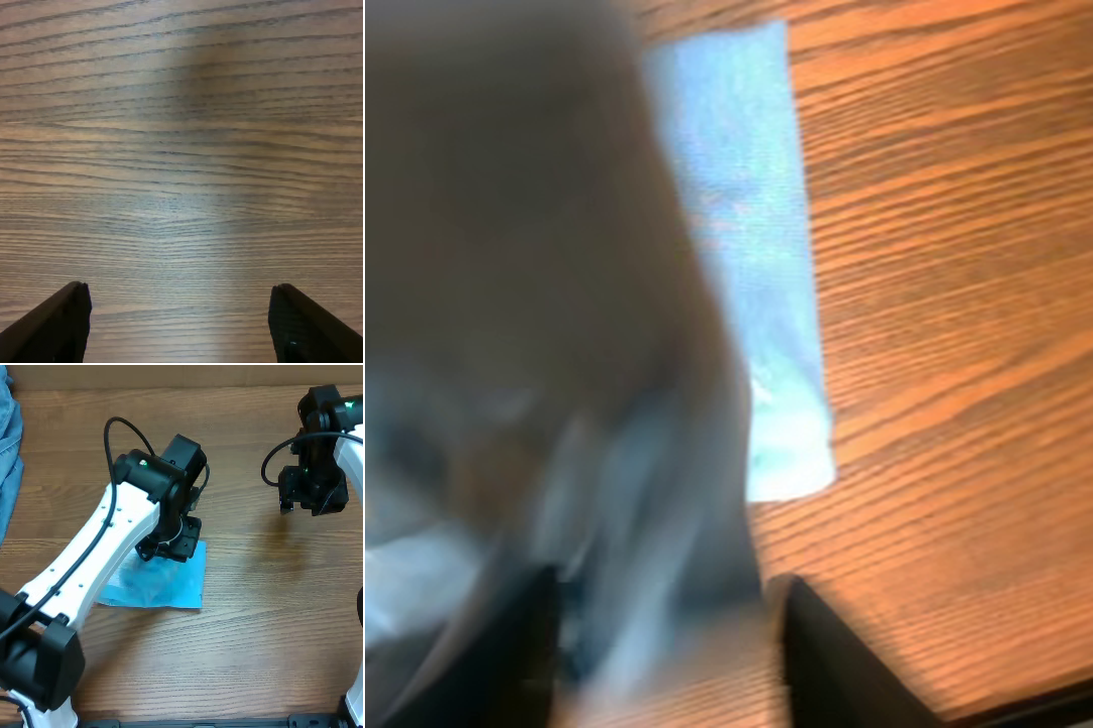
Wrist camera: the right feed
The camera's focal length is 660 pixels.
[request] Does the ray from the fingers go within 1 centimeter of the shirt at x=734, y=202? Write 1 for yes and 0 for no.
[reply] 0
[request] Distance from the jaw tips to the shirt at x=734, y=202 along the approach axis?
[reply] 13.5 centimeters along the approach axis.
